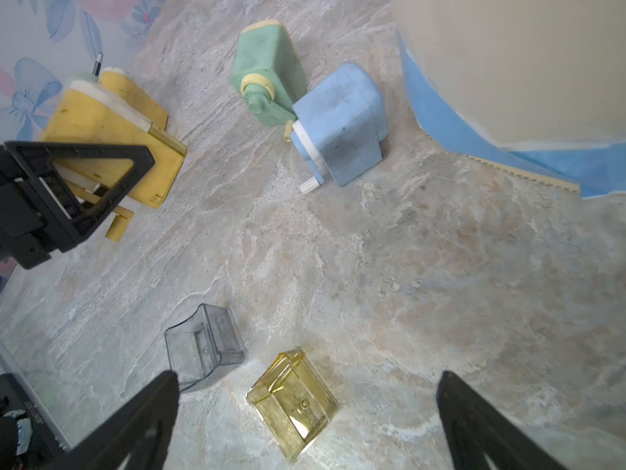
[INFO] camera-to-yellow tray at 292,402 distance: 9 inches
[INFO] farther-by the spot at pixel 272,302 vs the spot at pixel 161,403: 7 inches
[INFO] estimated depth of the spot at pixel 136,93: 15 inches
[INFO] depth to the spot at pixel 301,166: 12 inches
[INFO] depth to the spot at pixel 93,169: 7 inches
